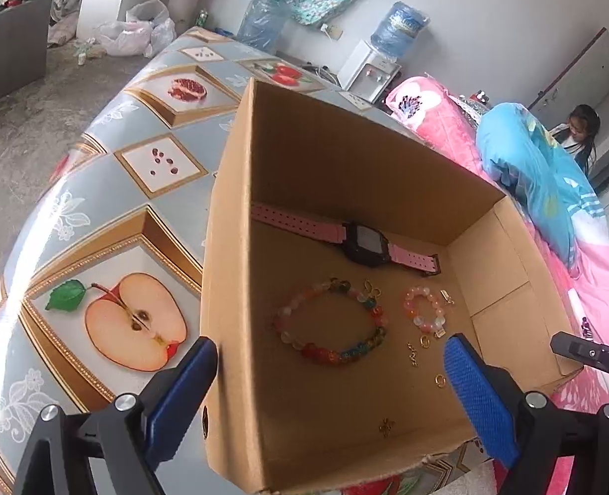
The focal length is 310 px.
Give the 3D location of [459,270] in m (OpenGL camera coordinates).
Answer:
(0.188, -0.028, -0.338)

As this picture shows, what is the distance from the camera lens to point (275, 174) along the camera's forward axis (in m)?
0.245

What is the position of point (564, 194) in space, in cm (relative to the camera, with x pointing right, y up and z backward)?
(67.1, 14.7, -57.5)

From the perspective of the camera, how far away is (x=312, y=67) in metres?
1.848

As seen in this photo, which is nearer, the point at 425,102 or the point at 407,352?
the point at 407,352

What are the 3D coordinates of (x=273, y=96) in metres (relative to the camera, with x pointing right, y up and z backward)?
(-0.023, 0.101, -0.188)

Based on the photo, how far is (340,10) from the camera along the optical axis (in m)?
1.553

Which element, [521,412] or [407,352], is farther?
[407,352]

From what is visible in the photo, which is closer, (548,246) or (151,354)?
(151,354)

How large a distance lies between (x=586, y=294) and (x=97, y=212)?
0.859m

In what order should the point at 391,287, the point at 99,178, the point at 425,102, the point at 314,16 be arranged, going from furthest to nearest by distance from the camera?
the point at 314,16 > the point at 425,102 > the point at 391,287 > the point at 99,178

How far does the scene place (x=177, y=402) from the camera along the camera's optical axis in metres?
0.076

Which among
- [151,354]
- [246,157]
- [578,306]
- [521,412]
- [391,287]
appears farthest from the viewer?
[578,306]

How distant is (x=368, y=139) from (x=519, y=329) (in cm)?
23.8

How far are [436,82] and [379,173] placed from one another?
82.5cm

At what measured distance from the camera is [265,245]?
9.79 inches

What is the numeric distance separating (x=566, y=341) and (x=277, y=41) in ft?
6.911

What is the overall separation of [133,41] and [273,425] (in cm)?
162.4

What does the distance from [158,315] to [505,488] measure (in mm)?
199

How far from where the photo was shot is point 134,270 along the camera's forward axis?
0.190m

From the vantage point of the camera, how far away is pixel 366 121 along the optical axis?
0.213 metres

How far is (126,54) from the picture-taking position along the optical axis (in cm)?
109.1

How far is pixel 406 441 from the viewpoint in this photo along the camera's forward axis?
166mm
